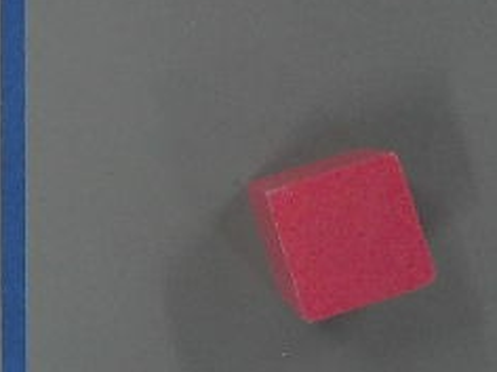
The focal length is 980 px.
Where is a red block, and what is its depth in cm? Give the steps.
Pixel: (340, 232)
Opposite edges: (269, 256), (414, 209)
Apparent span = sqrt((414 - 269)^2 + (256 - 209)^2) = 152 px
Actual span: about 5.5 cm
Distance from the camera = focal length * actual span / apparent span = 980 * 5.5 / 152 = 35.5 cm
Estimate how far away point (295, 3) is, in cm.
40.8
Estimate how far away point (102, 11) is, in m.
0.407
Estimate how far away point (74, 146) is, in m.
0.403
